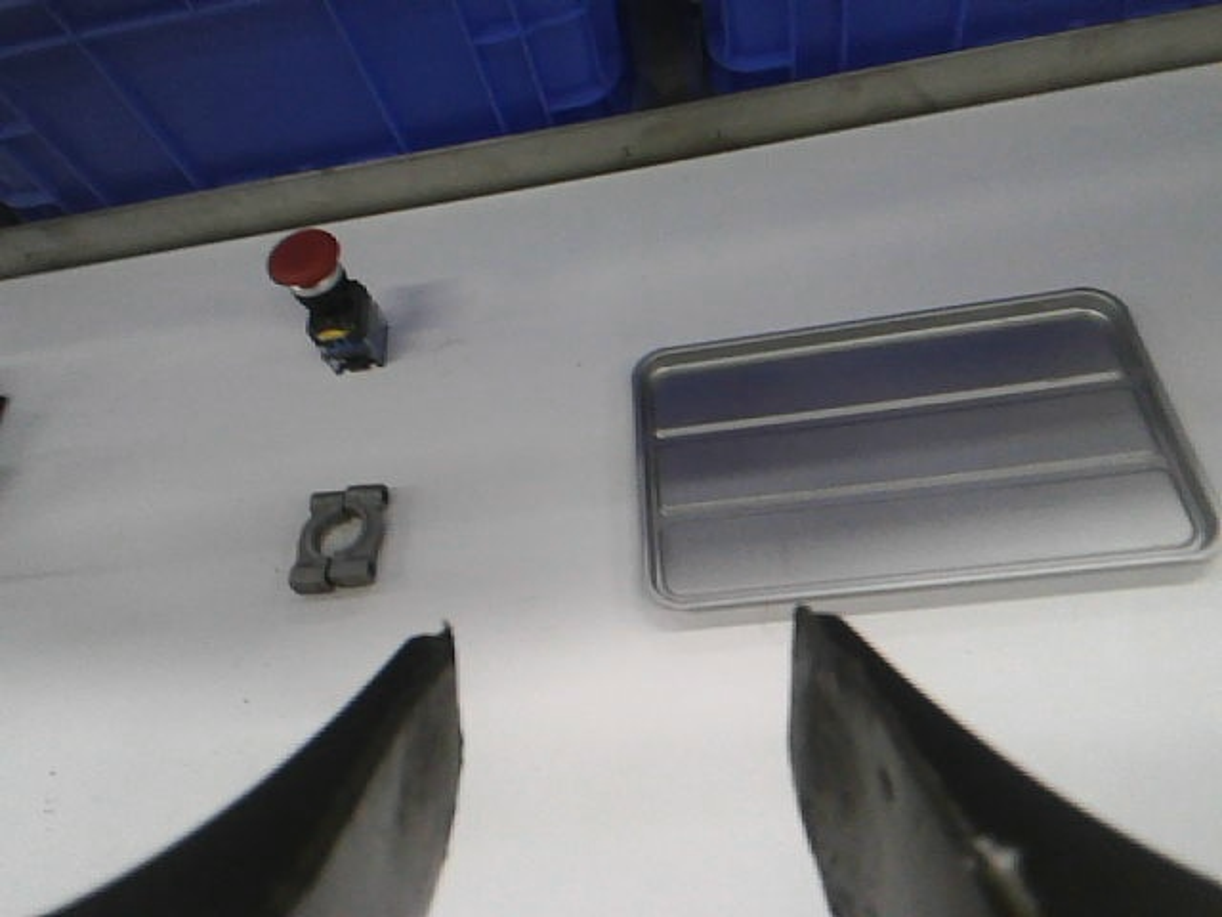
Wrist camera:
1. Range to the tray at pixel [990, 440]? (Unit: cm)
42 cm
